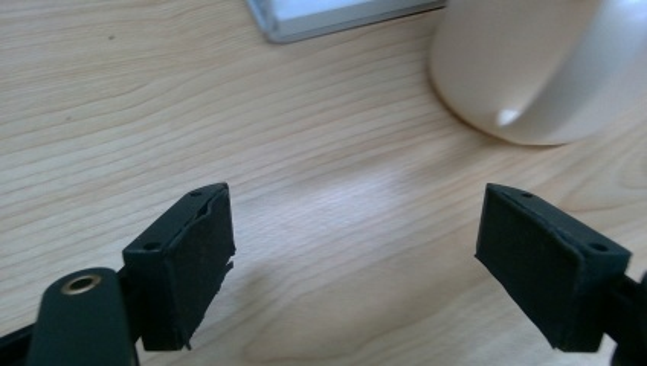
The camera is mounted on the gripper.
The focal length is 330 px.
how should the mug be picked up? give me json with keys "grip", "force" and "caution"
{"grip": "by the handle or around the body", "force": "gentle but firm", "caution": "keep it upright in case there's liquid inside"}

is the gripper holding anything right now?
no, its jaws are empty

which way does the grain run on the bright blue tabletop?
the tabletop isn't blue, it's a pale wood colour

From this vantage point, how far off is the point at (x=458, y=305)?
about 0.111 m

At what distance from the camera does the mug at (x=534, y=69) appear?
about 0.114 m

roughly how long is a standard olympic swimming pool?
50 metres

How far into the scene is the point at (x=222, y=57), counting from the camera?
about 0.168 m

